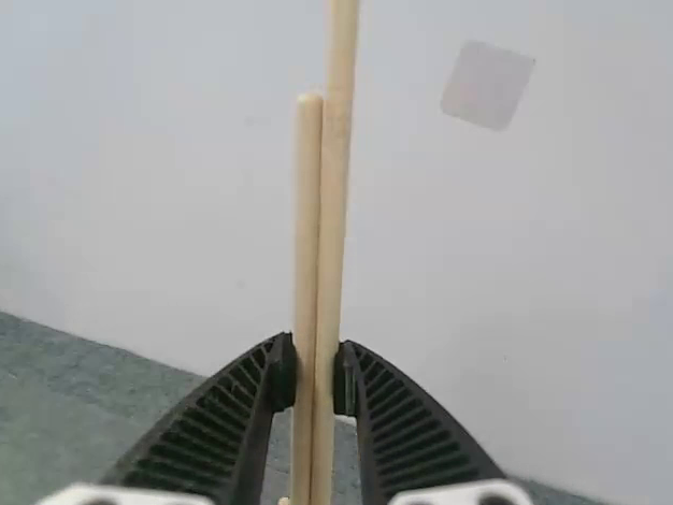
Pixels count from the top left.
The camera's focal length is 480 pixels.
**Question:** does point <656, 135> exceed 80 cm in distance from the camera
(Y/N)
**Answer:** N

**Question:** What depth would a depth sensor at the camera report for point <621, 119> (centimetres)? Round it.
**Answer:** 37 cm

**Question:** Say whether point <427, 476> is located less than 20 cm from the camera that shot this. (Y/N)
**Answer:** Y

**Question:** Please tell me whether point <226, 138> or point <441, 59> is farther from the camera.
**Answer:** Point <226, 138>

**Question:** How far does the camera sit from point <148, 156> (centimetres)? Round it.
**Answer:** 47 cm

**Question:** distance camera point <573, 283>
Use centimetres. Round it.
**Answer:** 42 cm

